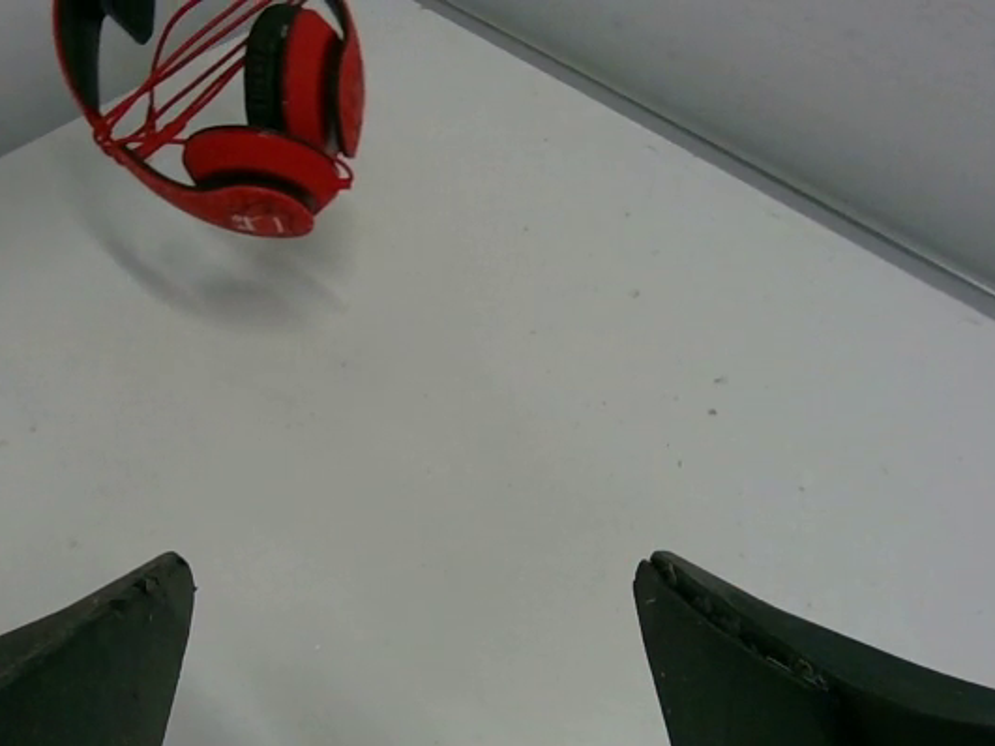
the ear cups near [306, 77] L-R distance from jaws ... Left: 0.052 meters.
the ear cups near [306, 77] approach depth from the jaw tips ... 0.332 meters.
